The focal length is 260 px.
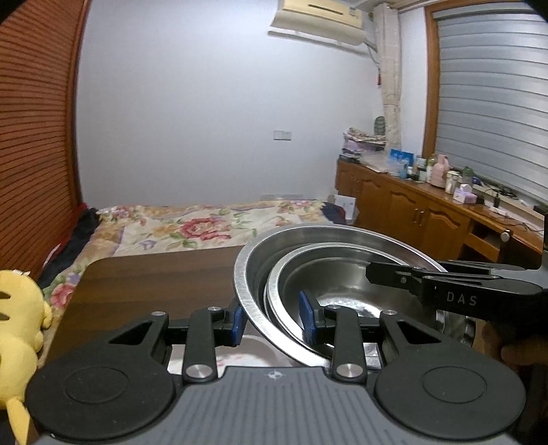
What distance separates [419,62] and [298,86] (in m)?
1.149

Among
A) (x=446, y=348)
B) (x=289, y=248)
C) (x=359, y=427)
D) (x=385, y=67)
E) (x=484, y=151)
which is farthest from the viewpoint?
(x=385, y=67)

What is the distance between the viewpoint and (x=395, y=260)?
0.684 feet

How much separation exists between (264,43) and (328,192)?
1.596 metres

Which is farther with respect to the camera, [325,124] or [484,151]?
[325,124]

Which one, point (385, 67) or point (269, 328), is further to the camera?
point (385, 67)

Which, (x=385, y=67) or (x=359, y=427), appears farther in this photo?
(x=385, y=67)

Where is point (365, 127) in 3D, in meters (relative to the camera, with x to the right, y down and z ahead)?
(0.900, -1.131, 2.336)

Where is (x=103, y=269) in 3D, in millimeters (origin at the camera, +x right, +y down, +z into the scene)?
(-345, 62, 416)

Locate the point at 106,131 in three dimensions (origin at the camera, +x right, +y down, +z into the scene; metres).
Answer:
(-1.461, -0.907, 1.679)

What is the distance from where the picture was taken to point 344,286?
0.705ft

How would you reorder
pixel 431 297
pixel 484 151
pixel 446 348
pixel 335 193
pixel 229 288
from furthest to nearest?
pixel 335 193 → pixel 484 151 → pixel 229 288 → pixel 431 297 → pixel 446 348

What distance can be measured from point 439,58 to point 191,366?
8.042ft

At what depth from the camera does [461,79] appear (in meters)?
1.277

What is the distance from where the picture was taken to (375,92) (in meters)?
2.194

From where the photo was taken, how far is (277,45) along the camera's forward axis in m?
1.792

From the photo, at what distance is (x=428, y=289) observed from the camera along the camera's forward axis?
0.154 metres

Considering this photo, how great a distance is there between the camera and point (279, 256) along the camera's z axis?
0.650 ft

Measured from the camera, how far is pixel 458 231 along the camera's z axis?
1171 millimetres

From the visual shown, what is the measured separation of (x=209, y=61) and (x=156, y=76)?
0.467m

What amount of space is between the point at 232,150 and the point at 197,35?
1133mm

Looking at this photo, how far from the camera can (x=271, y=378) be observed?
60 mm

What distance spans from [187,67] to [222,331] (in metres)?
2.266
